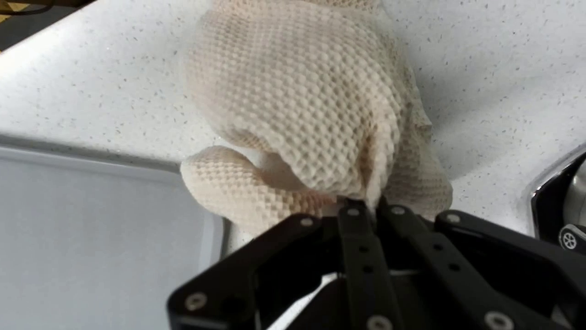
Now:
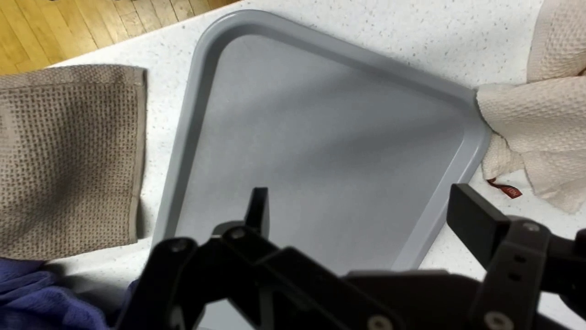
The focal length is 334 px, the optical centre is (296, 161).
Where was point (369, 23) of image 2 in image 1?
[41, 116]
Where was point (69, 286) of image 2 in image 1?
out of view
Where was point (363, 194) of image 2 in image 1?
[121, 284]
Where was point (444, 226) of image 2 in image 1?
hidden
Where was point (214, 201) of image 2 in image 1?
out of view
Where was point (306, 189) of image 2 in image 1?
[55, 289]
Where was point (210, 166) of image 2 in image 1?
out of view
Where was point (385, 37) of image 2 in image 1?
[66, 128]
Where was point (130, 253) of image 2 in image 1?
out of view
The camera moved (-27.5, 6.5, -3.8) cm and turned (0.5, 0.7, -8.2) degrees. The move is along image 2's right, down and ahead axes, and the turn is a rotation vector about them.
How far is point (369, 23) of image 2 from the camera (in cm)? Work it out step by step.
Match in image 1: (41, 116)
Lens distortion: small
Without the rotation = (41, 116) rotated by (-0.5, -0.7, 8.2) degrees = (44, 82)
Parallax in x = 44 - 369 = -325 px
Pixels from centre = 44 - 296 = -252 px
Depth = (focal length · move right - pixels from centre · move ahead) / parallax = (334 · (-27.5) - (-252) · (-3.8)) / (-325) = (-9185 - 957.6) / (-325) = -10142.6 / (-325) = 31.2 cm
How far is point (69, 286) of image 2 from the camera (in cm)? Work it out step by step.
Match in image 1: out of view, so can't triangulate
Estimated depth ≈ 41.9 cm
